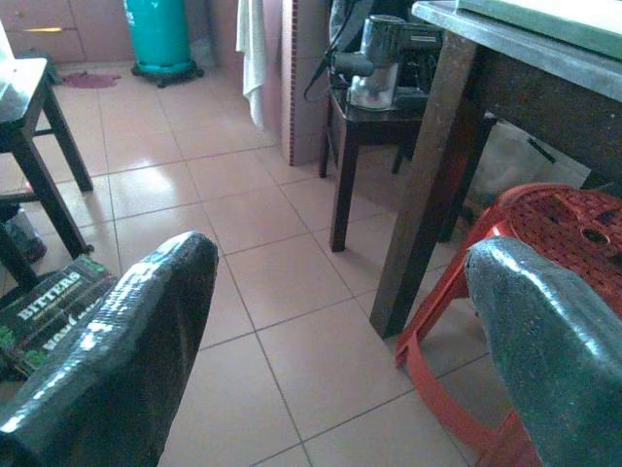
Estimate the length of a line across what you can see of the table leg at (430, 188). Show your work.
Real span ≈ 8.3 cm
Opposite edges: (407, 182), (455, 195)
Span in pixels = √((455 − 407)² + (195 − 182)²) = 50 px
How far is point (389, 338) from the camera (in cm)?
94.3
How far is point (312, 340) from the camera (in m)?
0.93
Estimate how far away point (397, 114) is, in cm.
94.2
